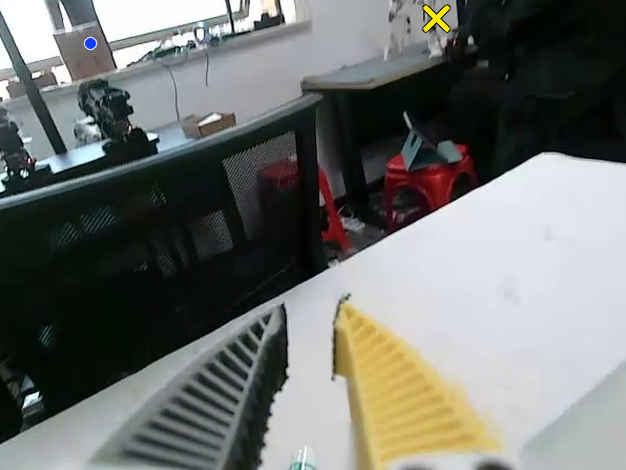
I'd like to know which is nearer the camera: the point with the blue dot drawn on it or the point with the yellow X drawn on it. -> point with the blue dot drawn on it
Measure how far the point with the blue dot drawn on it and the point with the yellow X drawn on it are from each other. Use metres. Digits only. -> 1.44
